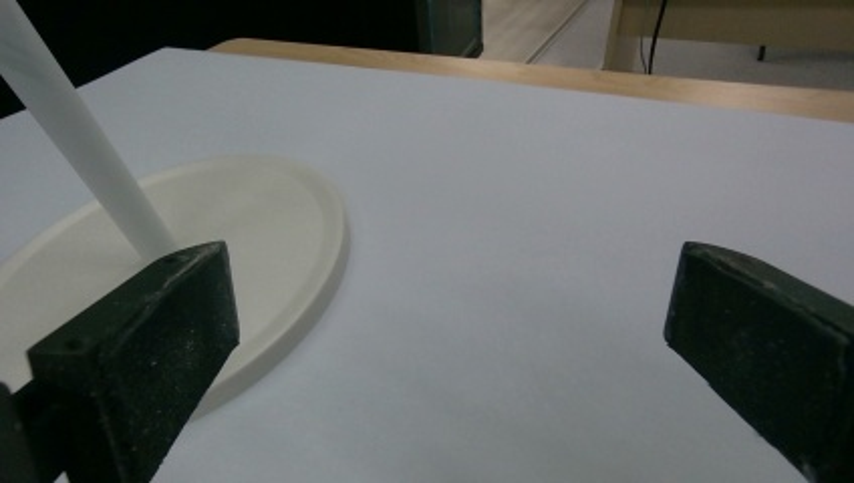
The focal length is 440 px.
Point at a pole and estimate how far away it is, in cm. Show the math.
Location: (81, 141)
Opposite edges: (56, 146), (95, 121)
Apparent size = sqrt((95 - 56)^2 + (146 - 121)^2) = 46 px
True size: about 1.9 cm
Distance = focal length * true size / apparent size = 440 * 1.9 / 46 = 18.2 cm
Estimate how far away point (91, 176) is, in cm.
20.4
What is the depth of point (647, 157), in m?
0.284
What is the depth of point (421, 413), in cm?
17.7
